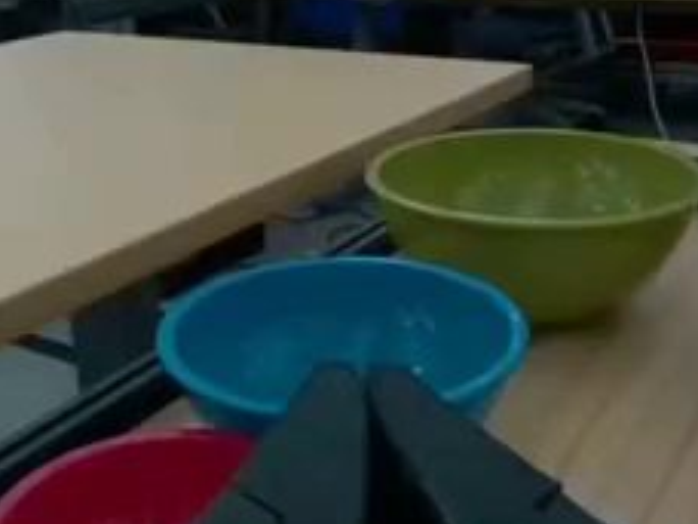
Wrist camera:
**The spot at pixel (390, 139) and the spot at pixel (601, 81): which is further from the camera?**
the spot at pixel (601, 81)

**camera to the spot at pixel (240, 513) distance pls
In m, please.**
about 0.071 meters

**I want to know how far the spot at pixel (448, 320) is from the camera. In m, please.**
about 0.452 meters

